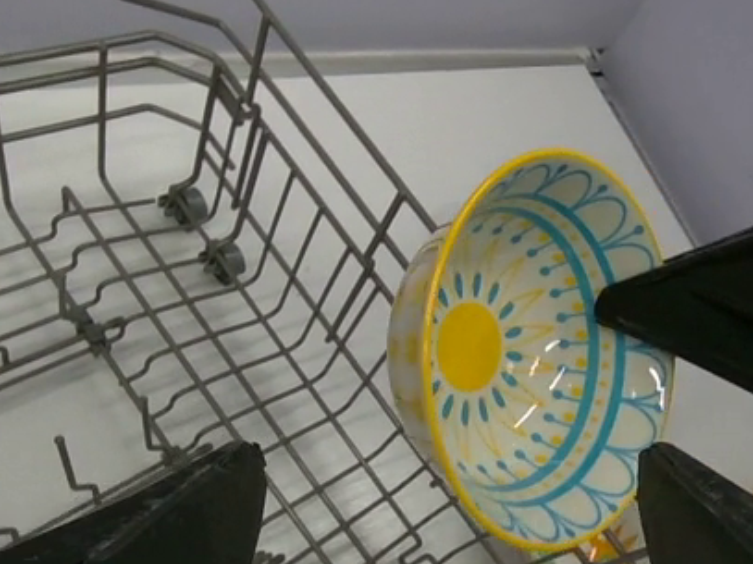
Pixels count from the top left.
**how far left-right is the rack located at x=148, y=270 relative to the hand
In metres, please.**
0.217 m left

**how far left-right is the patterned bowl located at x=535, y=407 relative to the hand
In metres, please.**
0.026 m right

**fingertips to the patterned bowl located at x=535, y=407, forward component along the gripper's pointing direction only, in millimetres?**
75 mm

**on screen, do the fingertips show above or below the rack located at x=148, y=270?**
below

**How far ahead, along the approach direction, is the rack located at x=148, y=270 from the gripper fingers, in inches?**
11.0 in

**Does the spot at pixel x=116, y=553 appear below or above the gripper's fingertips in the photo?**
below

